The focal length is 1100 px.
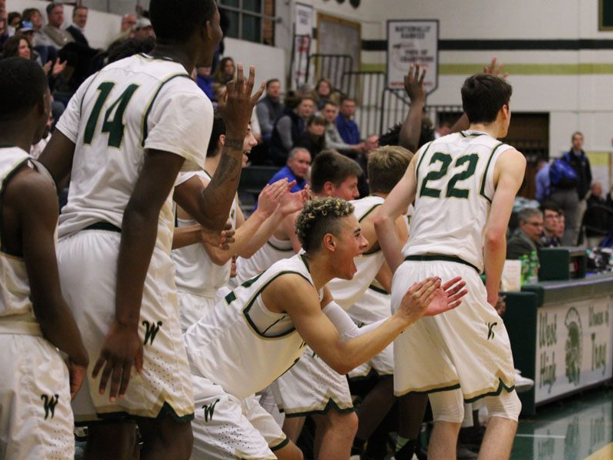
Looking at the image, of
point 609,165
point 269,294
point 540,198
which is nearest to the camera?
point 269,294

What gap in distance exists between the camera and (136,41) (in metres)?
4.61

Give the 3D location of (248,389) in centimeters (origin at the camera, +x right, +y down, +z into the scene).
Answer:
(-23, 64, 445)

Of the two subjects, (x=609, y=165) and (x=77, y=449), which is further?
(x=609, y=165)

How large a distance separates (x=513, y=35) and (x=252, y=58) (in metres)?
7.79

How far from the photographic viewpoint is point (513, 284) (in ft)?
26.7

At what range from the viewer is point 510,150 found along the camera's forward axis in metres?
5.18

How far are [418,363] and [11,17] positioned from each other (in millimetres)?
8966

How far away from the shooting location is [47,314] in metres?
3.12

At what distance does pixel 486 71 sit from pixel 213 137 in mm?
1679

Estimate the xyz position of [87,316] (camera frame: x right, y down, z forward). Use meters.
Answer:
(-0.65, 0.26, 3.29)

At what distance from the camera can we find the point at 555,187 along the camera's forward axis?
19450mm

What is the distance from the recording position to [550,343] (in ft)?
27.9

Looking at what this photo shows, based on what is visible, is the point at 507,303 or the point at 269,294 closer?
the point at 269,294

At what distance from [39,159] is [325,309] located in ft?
5.32

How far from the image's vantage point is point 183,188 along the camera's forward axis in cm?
368

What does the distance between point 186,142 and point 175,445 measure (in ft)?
3.06

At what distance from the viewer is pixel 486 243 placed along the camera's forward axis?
502cm

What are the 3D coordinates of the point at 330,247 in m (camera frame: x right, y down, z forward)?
(0.10, 0.07, 4.47)

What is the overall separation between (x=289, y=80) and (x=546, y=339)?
514 inches

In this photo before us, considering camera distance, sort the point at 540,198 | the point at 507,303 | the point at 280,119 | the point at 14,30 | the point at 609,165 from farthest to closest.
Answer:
the point at 609,165
the point at 540,198
the point at 280,119
the point at 14,30
the point at 507,303

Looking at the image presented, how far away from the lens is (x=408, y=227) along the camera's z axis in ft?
21.8

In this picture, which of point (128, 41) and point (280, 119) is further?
point (280, 119)
